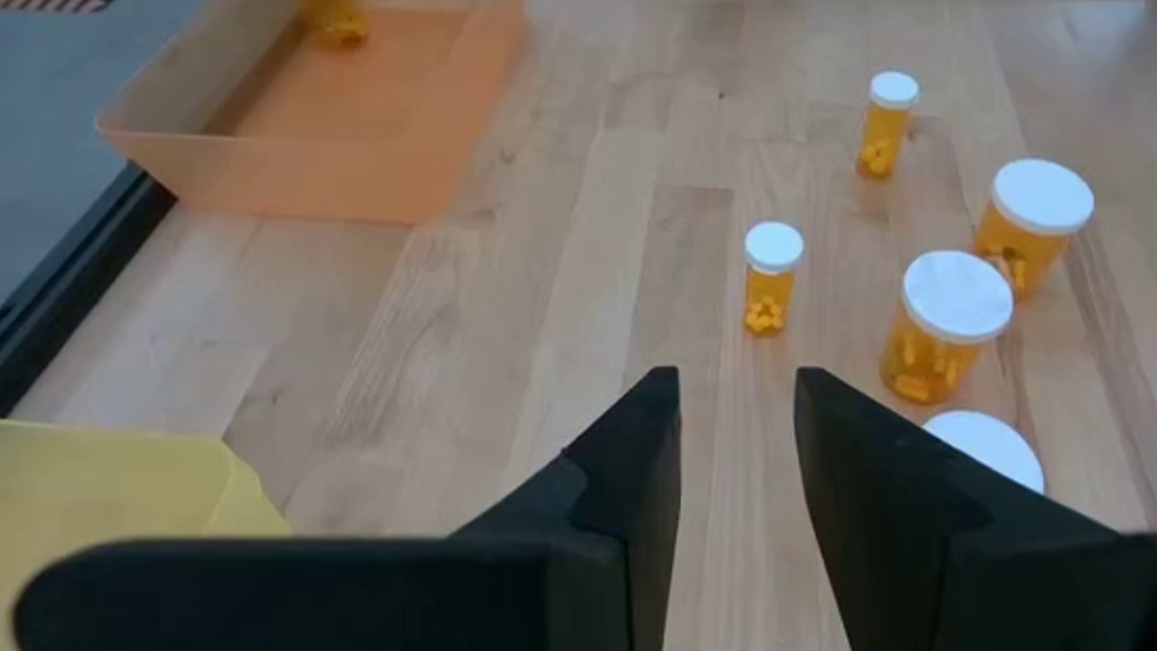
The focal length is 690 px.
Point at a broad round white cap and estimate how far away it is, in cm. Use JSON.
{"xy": [1040, 190], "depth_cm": 32.1}
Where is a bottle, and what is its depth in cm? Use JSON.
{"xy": [955, 310], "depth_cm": 27.9}
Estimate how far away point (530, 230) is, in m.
0.402
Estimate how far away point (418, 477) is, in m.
0.310
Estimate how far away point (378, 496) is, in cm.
30.4
